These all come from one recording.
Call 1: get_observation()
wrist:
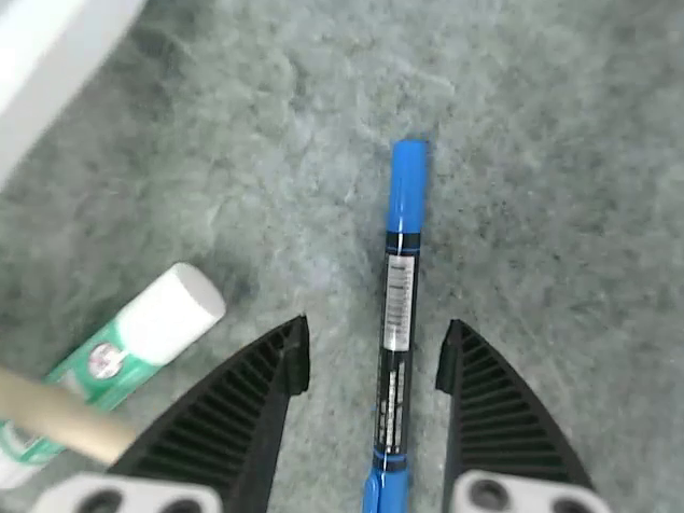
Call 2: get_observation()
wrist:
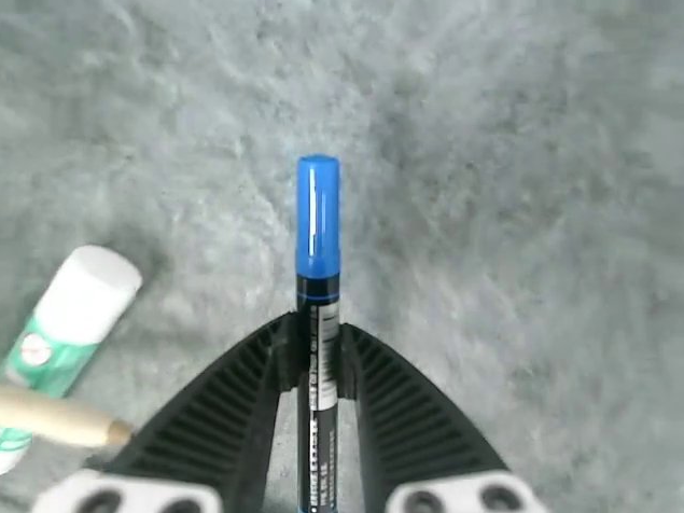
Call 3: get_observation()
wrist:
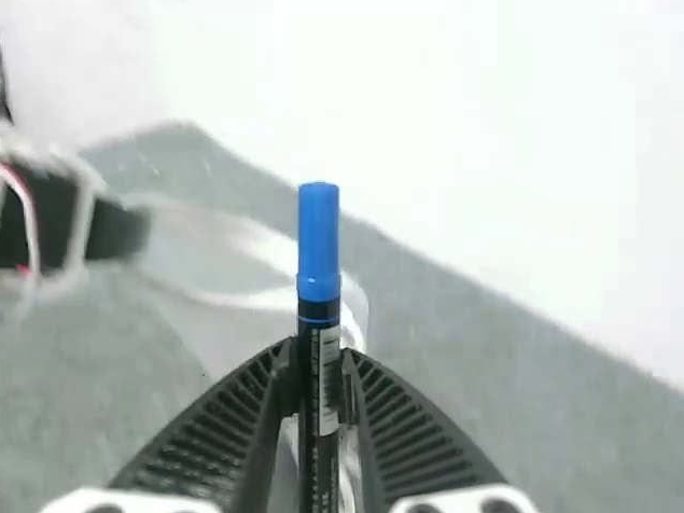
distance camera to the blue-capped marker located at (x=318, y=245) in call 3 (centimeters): 11.5
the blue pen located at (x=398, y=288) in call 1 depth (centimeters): 14.8
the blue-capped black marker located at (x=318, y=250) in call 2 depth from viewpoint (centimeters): 11.5
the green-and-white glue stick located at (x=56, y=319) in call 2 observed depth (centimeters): 14.1
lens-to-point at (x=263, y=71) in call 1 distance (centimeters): 14.2
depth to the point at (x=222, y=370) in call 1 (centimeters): 10.6
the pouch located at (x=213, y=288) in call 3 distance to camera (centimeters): 50.7
